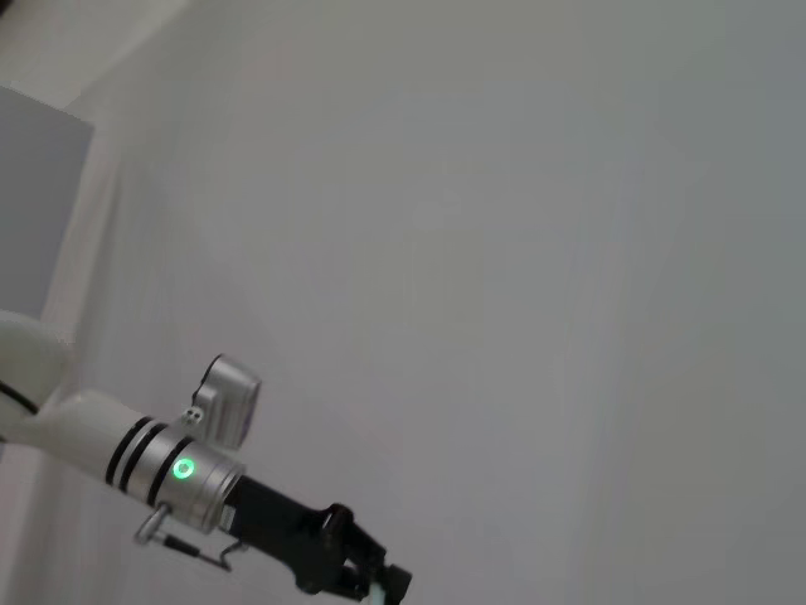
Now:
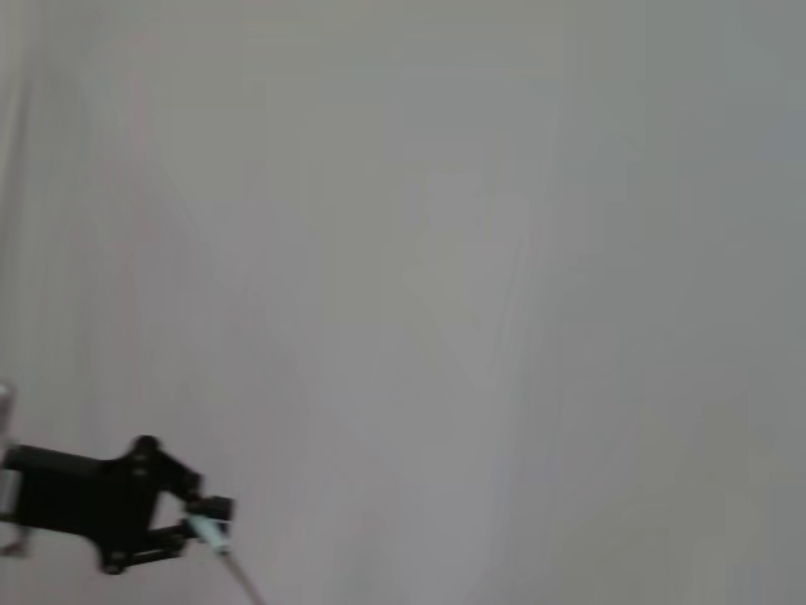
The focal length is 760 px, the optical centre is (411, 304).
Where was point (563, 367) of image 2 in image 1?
[646, 490]
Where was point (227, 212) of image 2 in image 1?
[313, 316]
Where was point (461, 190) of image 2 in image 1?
[542, 307]
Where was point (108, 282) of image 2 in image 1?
[196, 377]
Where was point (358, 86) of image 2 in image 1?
[443, 204]
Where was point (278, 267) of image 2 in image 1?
[360, 372]
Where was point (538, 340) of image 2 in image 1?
[620, 461]
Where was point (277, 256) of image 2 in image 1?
[360, 361]
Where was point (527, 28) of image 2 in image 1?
[608, 158]
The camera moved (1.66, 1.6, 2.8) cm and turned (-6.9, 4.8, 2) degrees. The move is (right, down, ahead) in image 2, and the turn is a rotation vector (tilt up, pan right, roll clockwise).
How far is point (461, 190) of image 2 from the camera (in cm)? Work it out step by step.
Match in image 1: (542, 307)
Lens distortion: small
Corrected for the turn = (542, 307) rotated by (6.9, -4.8, -2) degrees = (476, 212)
Parallax in y = 212 − 190 = 22 px
Pixels from centre = 212 − 304 = -92 px
Depth = (focal length × move down − pixels from centre × move ahead) / parallax = (760 × 1.6 − (-92) × 2.8) / 22 = (1216 − (-257.6)) / 22 = 1473.6 / 22 = 67.0 cm
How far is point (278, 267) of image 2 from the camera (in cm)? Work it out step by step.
Match in image 1: (360, 372)
Lens distortion: small
Corrected for the turn = (360, 372) rotated by (6.9, -4.8, -2) degrees = (297, 283)
Parallax in x = 297 − 278 = 19 px
Pixels from centre = 297 − 411 = -114 px
Depth = (focal length × move right − pixels from centre × move ahead) / parallax = (760 × 1.66 − (-114) × 2.8) / 19 = (1261.6 − (-319.2)) / 19 = 1580.8 / 19 = 83.2 cm
